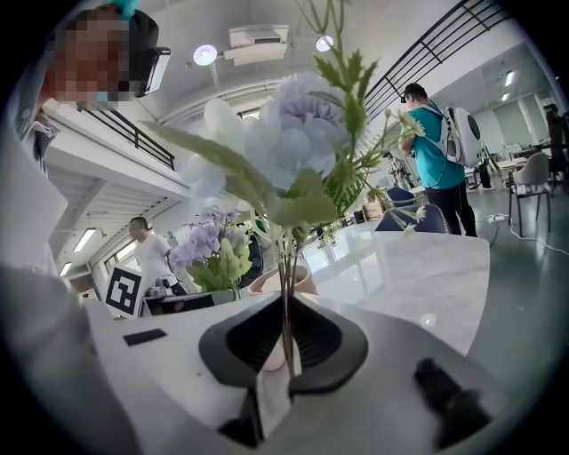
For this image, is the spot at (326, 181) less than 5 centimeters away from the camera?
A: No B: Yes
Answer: A
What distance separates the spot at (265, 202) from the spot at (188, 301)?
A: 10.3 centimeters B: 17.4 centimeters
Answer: B
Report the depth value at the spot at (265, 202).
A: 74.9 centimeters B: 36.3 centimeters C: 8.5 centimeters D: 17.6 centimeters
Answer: C
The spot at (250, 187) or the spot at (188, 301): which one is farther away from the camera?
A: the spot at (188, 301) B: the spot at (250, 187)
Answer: A
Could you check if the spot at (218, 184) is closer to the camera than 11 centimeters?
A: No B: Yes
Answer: B
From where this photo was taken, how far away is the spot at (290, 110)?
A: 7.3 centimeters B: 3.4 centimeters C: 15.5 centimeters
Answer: A
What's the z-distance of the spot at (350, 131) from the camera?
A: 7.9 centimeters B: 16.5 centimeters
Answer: A
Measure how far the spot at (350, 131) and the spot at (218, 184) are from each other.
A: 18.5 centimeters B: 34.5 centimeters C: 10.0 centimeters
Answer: C
